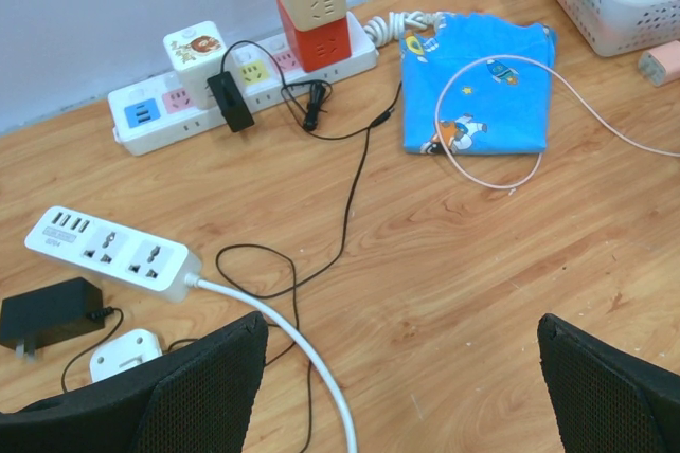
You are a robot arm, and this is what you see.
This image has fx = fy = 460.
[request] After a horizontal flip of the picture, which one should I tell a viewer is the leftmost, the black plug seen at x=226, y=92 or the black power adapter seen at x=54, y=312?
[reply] the black plug
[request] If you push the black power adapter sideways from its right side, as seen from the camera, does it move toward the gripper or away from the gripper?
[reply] away from the gripper
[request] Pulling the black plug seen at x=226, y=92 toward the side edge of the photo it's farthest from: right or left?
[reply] right
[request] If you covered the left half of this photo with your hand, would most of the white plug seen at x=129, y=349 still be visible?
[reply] no
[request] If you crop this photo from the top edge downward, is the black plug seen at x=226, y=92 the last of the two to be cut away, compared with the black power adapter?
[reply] no
